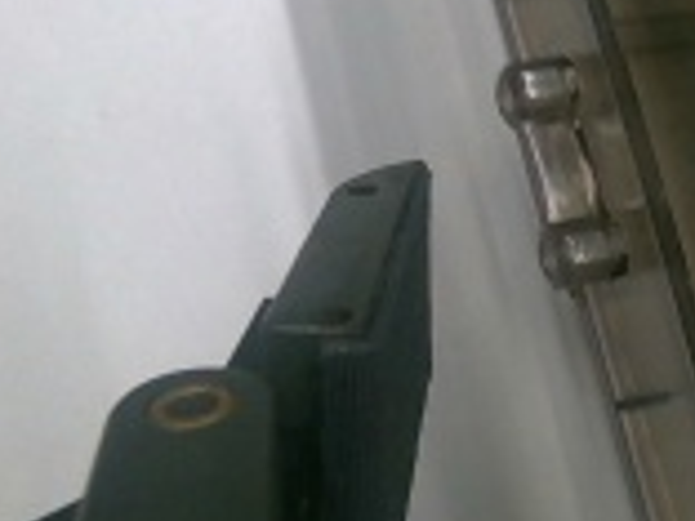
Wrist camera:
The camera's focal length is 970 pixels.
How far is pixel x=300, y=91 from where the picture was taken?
Approx. 0.195 m
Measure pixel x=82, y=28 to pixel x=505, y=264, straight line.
Approx. 0.093 m
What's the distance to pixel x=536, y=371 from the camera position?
Approx. 0.191 m
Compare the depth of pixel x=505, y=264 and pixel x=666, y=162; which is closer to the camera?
Pixel x=666, y=162
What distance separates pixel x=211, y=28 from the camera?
Approx. 0.194 m
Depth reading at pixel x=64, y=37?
Approx. 0.189 m
